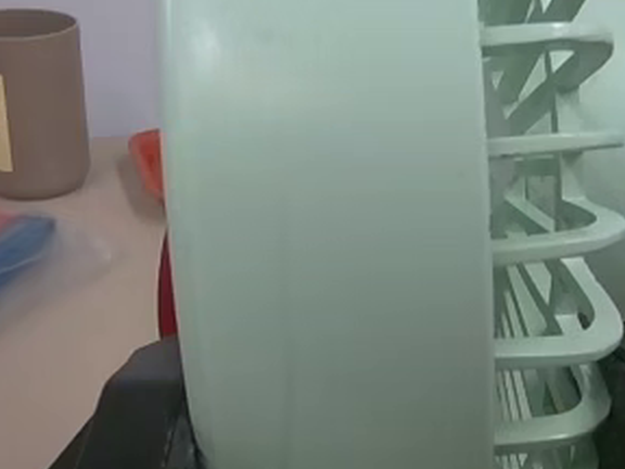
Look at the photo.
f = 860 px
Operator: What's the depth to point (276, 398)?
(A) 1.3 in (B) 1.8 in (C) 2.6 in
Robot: C
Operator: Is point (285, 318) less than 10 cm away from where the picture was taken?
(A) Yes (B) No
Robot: A
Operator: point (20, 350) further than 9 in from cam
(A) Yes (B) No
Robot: A
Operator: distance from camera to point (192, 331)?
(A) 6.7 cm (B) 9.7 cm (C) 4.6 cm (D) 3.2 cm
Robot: A
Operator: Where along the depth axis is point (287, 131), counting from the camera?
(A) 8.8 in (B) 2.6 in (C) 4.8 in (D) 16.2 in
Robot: B
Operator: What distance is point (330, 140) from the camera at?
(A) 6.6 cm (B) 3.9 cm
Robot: A
